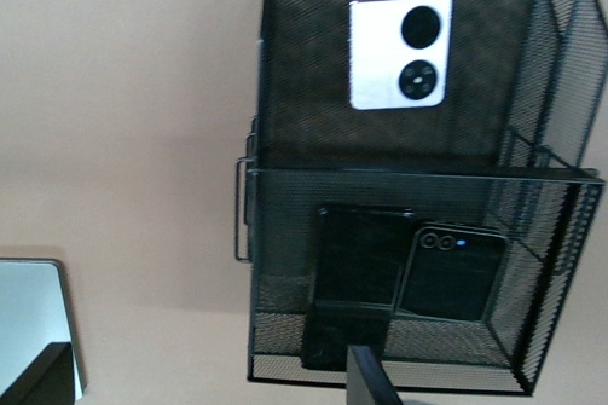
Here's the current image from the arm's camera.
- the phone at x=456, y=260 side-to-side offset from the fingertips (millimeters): right: 177
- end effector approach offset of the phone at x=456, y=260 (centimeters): 20
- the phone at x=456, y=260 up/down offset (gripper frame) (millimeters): down: 21
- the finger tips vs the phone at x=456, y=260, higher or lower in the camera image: lower
